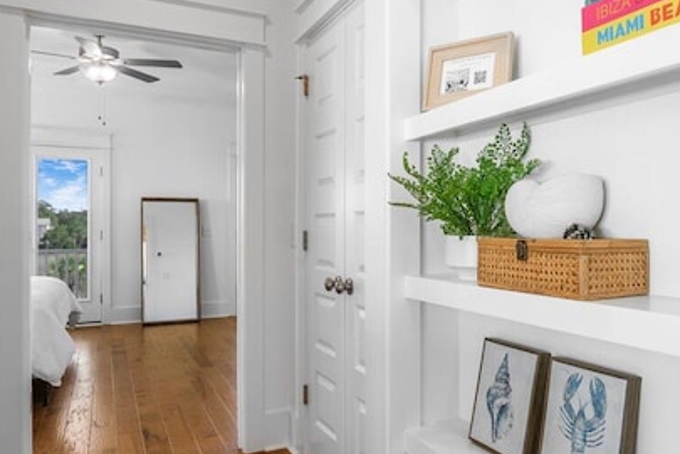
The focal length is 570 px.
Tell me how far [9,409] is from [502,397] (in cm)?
221

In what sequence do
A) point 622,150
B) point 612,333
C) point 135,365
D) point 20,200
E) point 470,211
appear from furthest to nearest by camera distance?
1. point 135,365
2. point 20,200
3. point 470,211
4. point 622,150
5. point 612,333

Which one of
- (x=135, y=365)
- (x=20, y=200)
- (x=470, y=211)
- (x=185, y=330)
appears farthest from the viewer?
(x=185, y=330)

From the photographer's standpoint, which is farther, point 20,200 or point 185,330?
point 185,330

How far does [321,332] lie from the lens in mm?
2715

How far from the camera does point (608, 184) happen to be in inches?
41.8

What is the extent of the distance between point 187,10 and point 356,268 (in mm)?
1538

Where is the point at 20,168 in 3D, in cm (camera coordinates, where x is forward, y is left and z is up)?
(264, 133, 25)

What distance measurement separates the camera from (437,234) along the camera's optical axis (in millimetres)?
1509

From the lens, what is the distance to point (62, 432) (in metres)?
3.37

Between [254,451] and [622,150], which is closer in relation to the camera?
[622,150]

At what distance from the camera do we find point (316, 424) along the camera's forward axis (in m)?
2.75

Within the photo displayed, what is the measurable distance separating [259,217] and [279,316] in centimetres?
52

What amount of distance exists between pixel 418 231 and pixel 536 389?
495 millimetres

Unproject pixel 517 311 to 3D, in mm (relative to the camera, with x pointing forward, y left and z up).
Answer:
(1037, -333, -159)

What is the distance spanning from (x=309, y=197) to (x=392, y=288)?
4.90ft

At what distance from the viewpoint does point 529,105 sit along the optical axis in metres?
1.03

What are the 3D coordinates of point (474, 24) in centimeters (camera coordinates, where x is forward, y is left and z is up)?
(145, -35, 52)

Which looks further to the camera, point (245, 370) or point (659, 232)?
point (245, 370)

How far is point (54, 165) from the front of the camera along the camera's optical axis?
677 cm

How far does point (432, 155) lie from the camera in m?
1.40

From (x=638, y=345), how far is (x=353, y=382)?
1.67 metres

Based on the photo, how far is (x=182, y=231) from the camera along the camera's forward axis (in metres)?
7.09
